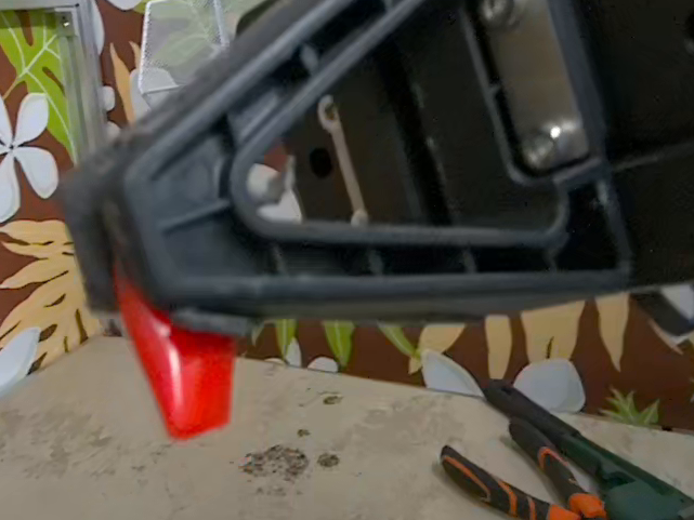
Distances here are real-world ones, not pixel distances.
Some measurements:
**Could you work out the distance between point [86, 428] and point [577, 240]?**
0.650 meters.

**Could you work out the distance between point [509, 466] and point [152, 205]?**
0.568 meters.

**Could you work out the distance between point [515, 112] and point [497, 400]?**
0.587 meters.

**What's the distance from my viewpoint to point [86, 428]?**
0.682 meters.

**From where the camera stands, is point [152, 205] or point [515, 112] closer?**
Point [152, 205].

**Please tell me whether point [497, 400] or point [577, 240] is farther from the camera.**
Point [497, 400].

